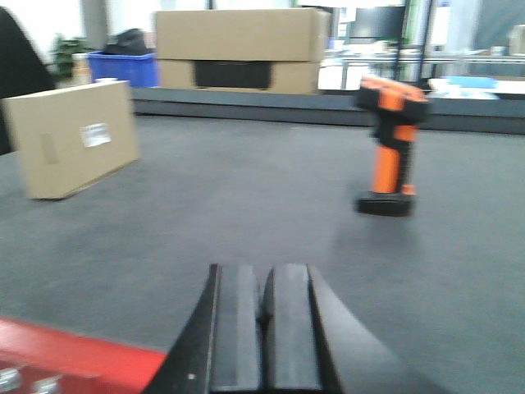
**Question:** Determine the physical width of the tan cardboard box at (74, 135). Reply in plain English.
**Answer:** Around 6.3 inches across.

